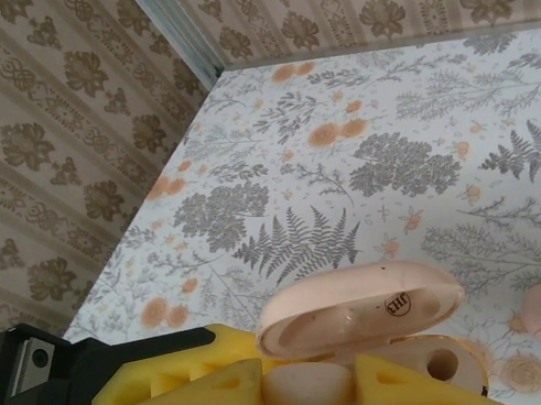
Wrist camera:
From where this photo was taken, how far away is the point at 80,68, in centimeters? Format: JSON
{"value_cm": 67.1}
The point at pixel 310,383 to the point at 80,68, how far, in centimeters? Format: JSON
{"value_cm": 69.8}
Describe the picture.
A gripper with yellow fingers is at an open pale pink case on a white surface printed with grey and orange plants, with brown patterned wallpaper behind.
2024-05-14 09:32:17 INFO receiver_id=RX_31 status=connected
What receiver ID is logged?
The logged receiver ID is RX_31.
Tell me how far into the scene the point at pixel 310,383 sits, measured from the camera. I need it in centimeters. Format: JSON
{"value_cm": 8.3}
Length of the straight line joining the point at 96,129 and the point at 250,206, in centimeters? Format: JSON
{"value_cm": 31.1}
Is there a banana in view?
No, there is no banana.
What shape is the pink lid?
The lid is an elongated oval with rounded ends.
